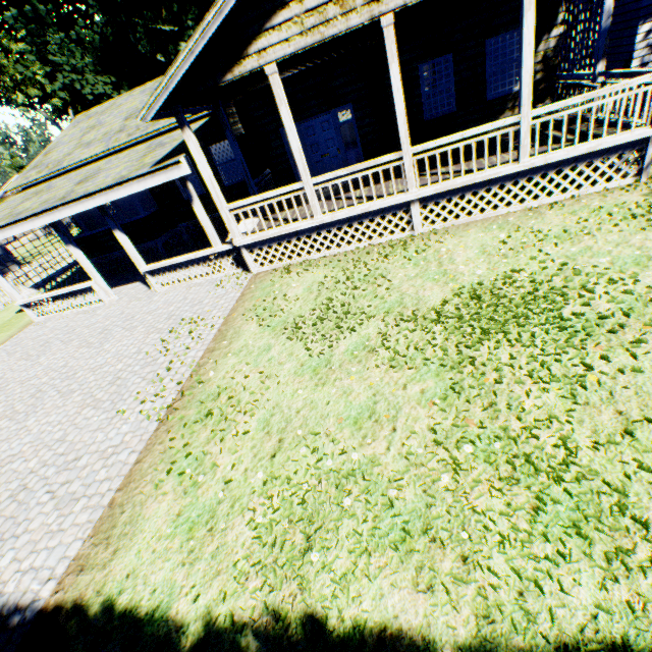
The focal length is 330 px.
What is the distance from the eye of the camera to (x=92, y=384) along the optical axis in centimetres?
752

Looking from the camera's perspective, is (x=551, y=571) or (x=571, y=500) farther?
(x=571, y=500)

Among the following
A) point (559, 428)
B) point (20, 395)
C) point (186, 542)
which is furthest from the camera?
point (20, 395)

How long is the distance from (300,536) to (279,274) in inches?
280

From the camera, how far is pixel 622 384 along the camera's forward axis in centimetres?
374

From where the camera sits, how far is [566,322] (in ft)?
15.5

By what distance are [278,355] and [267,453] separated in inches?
84.4

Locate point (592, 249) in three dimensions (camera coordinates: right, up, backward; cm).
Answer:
(486, 140, -595)

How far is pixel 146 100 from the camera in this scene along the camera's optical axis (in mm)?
14289

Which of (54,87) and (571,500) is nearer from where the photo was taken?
(571,500)

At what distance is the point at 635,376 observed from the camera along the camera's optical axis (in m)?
3.78

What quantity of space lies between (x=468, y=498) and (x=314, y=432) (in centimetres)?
199

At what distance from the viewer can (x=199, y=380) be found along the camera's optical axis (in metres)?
6.36

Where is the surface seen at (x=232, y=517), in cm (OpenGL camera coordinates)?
(-111, -227, -388)

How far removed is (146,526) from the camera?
4.13 m

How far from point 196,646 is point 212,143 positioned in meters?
11.2

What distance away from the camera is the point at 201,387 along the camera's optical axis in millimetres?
6152

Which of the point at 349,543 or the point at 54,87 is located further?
the point at 54,87

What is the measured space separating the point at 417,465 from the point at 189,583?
8.94 ft

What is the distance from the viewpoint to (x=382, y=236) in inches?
361

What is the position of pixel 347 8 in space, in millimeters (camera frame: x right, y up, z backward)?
(423, 6130, -6297)

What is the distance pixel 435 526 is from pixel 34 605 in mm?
4621

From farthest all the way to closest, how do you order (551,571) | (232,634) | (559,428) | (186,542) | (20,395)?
(20,395) → (186,542) → (559,428) → (232,634) → (551,571)
